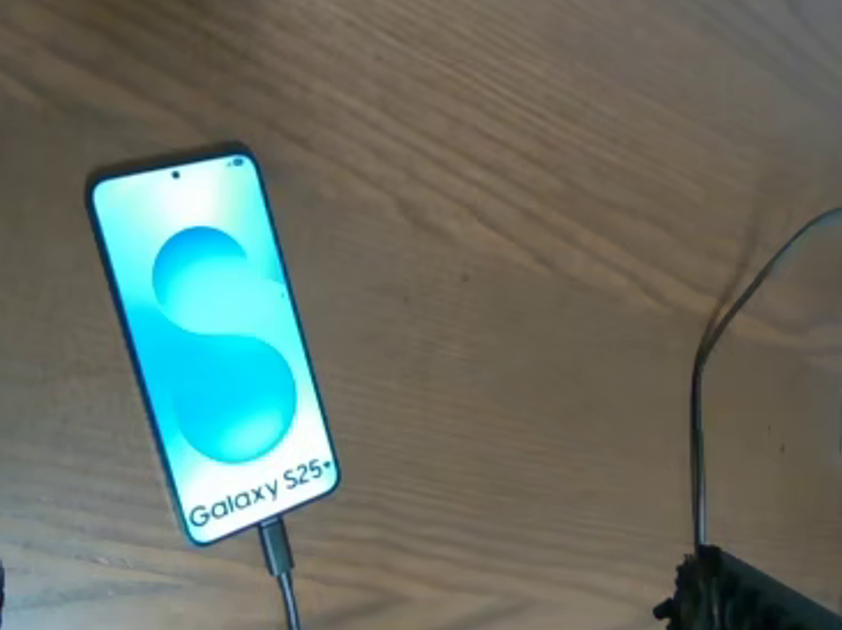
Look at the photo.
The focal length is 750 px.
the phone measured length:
16.0 centimeters
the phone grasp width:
7.2 centimeters
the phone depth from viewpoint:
30.8 centimeters
